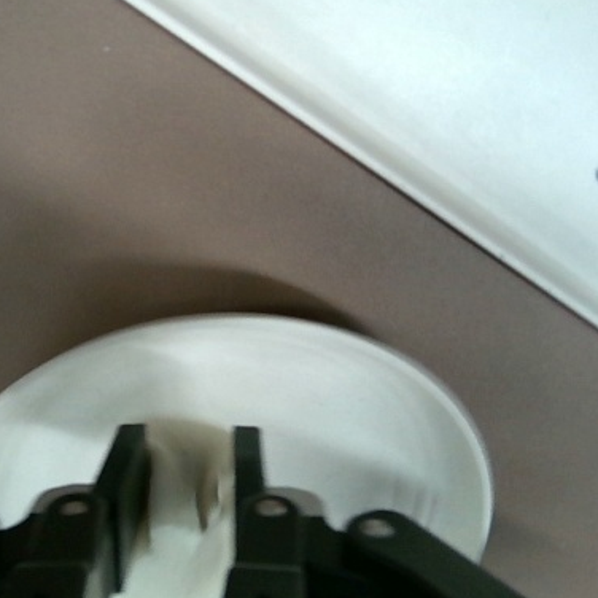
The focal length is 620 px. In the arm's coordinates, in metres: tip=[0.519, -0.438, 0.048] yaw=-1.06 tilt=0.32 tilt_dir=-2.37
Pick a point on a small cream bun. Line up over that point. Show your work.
Small cream bun: pixel (186, 498)
Where the gripper would land: (187, 486)
Gap right in the image ≈ 0.000 m
Gap up in the image ≈ 0.004 m
Image right, in the arm's axes = (cos(yaw), sin(yaw)) = (cos(-1.06), sin(-1.06)) = (0.489, -0.872)
Image up, in the arm's axes = (-sin(yaw), cos(yaw)) = (0.872, 0.489)
Move = gap right × image right + gap up × image up = 0.000 × (0.489, -0.872) + 0.004 × (0.872, 0.489) = (0.003, 0.002) m
New position = tip + move = (0.519, -0.438) + (0.003, 0.002) = (0.522, -0.436) m
Distance to move = √(0.003² + 0.002²) = 0.004 m
Lined up before the move (within 0.02 m)? 0.004 < 0.02, so yes
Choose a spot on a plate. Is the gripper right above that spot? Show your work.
Plate: pixel (349, 390)
Where the gripper would land: (187, 486)
Gap right in the image ≈ 0.050 m
Gap up in the image ≈ 0.010 m
Image right, in the arm's axes = (cos(yaw), sin(yaw)) = (cos(-1.06), sin(-1.06)) = (0.489, -0.872)
Image up, in the arm's axes = (-sin(yaw), cos(yaw)) = (0.872, 0.489)
Move = gap right × image right + gap up × image up = 0.050 × (0.489, -0.872) + 0.010 × (0.872, 0.489) = (0.033, -0.039) m
New position = tip + move = (0.519, -0.438) + (0.033, -0.039) = (0.552, -0.477) m
Distance to move = √(0.033² + (-0.039)²) = 0.051 m
Lined up (within 0.02 m)? 0.051 ≥ 0.02, so no
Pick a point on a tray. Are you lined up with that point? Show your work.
Tray: pixel (428, 40)
Where the gripper would land: (187, 486)
Gap right in the image ≈ 0.072 m
Gap up in the image ≈ 0.109 m
Image right, in the arm's axes = (cos(yaw), sin(yaw)) = (cos(-1.06), sin(-1.06)) = (0.489, -0.872)
Image up, in the arm's axes = (-sin(yaw), cos(yaw)) = (0.872, 0.489)
Move = gap right × image right + gap up × image up = 0.072 × (0.489, -0.872) + 0.109 × (0.872, 0.489) = (0.130, -0.009) m
New position = tip + move = (0.519, -0.438) + (0.130, -0.009) = (0.649, -0.447) m
Distance to move = √(0.130² + (-0.009)²) = 0.130 m
Lined up (within 0.02 m)? 0.130 ≥ 0.02, so no
